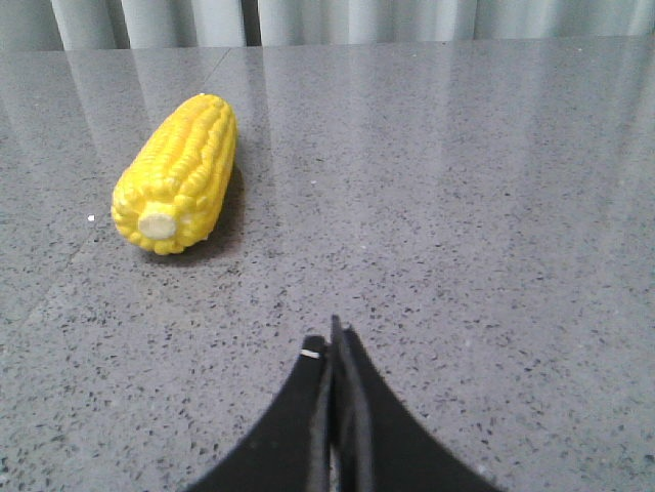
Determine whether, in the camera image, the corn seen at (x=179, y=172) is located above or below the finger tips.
above
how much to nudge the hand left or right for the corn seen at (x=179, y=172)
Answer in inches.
2.8 in left
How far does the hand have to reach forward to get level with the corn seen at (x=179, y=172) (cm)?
about 13.1 cm
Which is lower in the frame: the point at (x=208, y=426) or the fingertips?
the point at (x=208, y=426)
